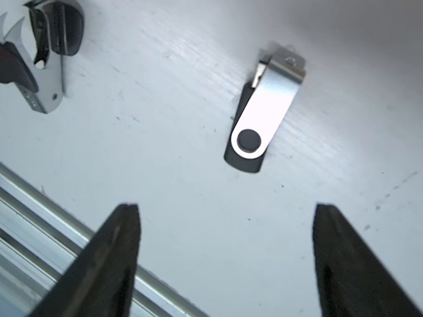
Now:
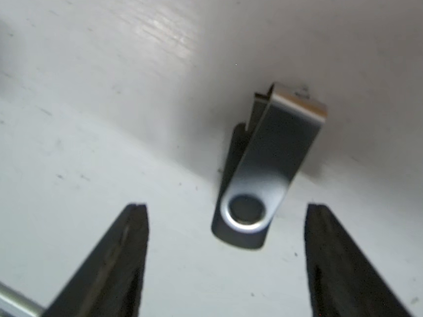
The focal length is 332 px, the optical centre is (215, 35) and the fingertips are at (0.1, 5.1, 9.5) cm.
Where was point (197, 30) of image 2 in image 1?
[224, 17]
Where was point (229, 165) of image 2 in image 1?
[238, 112]
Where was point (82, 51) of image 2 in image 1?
[146, 27]
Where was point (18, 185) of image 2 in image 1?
[86, 124]
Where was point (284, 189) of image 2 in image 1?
[275, 128]
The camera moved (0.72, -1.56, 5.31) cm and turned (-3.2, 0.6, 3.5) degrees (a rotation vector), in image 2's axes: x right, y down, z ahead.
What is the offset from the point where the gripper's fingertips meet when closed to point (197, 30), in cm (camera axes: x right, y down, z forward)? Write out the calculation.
Same point in image 1: (224, 17)
Lens distortion: small
With the camera's turn undone = (224, 17) rotated by (3.2, -0.6, -3.5) degrees = (219, -2)
Disparity in y = -2 - 30 = -32 px
Pixels from centre = -2 - 35 = -37 px
Depth = (focal length * move down - pixels from centre * move ahead) / disparity = (332 * (-1.56) - (-37) * 5.31) / (-32) = (-517.92 - (-196.47)) / (-32) = -321.45 / (-32) = 10.0 cm
Right of the camera = (x - centre x) * depth / focal length = (197 - 215) * 10.0 / 332 = -0.5 cm
Down from the camera = (y - centre y) * depth / focal length = (30 - 35) * 10.0 / 332 = -0.2 cm
Offset = (right, down, depth) - fingertips = (-0.5, -0.2, 10.0) - (0.1, 5.1, 9.5) = (-0.6, -5.3, 0.5) cm
Between the fingers? no
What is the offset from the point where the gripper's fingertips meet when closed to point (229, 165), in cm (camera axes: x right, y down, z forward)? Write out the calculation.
Same point in image 1: (238, 112)
Lens distortion: small
With the camera's turn undone = (238, 112) rotated by (3.2, -0.6, -3.5) degrees = (238, 91)
Disparity in y = 91 - 165 = -74 px
Pixels from centre = 91 - 35 = 56 px
Depth = (focal length * move down - pixels from centre * move ahead) / disparity = (332 * (-1.56) - 56 * 5.31) / (-74) = (-517.92 - 297.36) / (-74) = -815.28 / (-74) = 11.0 cm
Right of the camera: about 0.5 cm
Down from the camera: about 4.0 cm
Offset = (right, down, depth) - fingertips = (0.5, 4.0, 11.0) - (0.1, 5.1, 9.5) = (0.4, -1.1, 1.5) cm
Between the fingers? no
